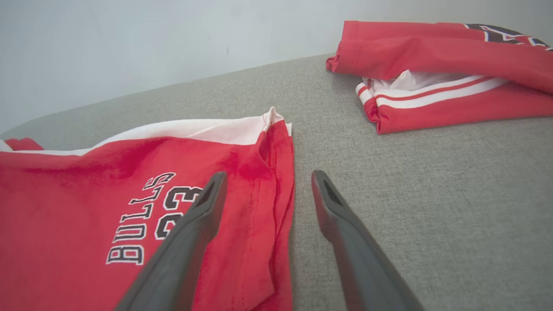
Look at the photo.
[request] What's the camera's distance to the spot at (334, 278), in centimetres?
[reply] 11.7
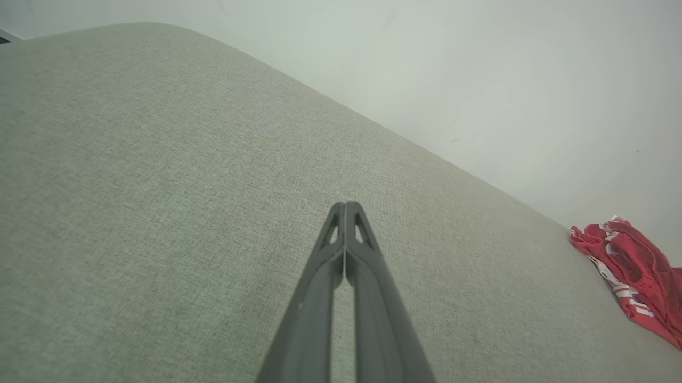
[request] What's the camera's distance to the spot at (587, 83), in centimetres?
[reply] 50.8
